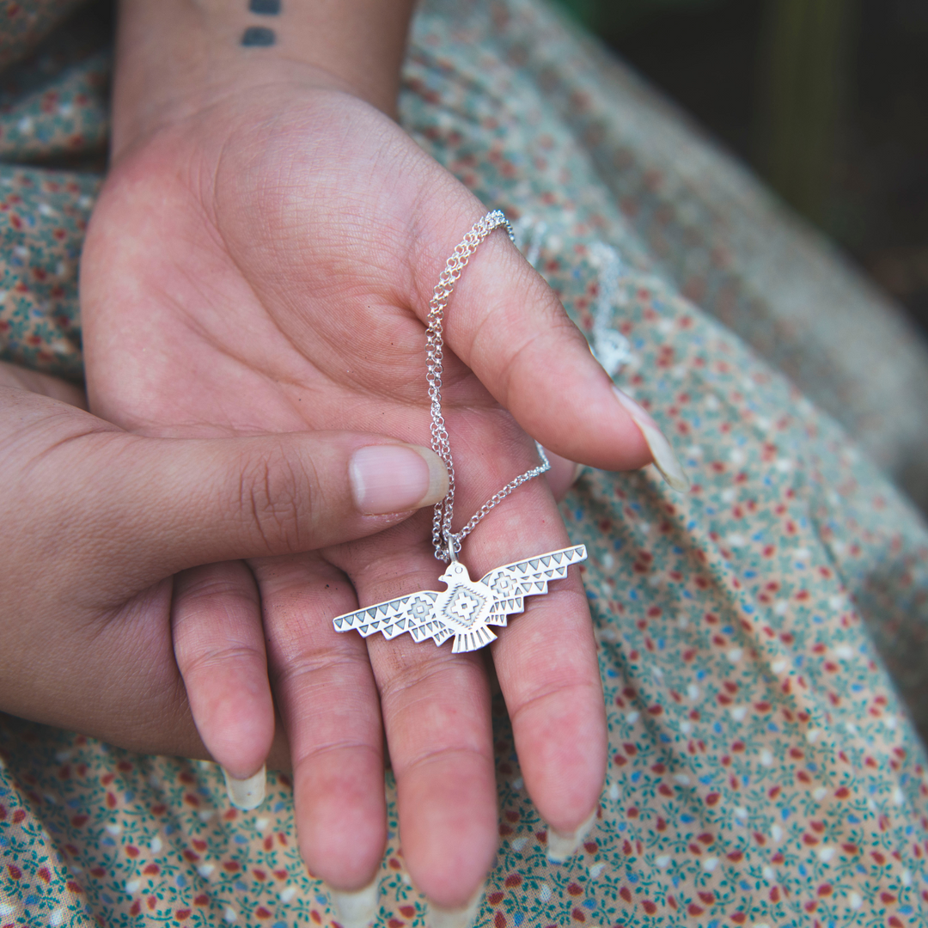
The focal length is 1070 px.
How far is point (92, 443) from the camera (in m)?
0.182
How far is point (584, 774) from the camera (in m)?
0.164
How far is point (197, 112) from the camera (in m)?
0.231
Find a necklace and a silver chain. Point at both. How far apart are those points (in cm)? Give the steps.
Necklace: at (499, 581), depth ≈ 18.9 cm
Silver chain: at (434, 380), depth ≈ 20.1 cm
Offset across the image ≈ 3.8 cm
Depth offset = 20.1 - 18.9 = 1.2 cm
Total distance = sqrt(offset across the image^2 + depth offset^2) = sqrt(3.8^2 + 1.2^2) = 4.0 cm
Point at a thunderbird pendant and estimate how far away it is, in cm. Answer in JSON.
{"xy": [464, 602], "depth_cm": 18.8}
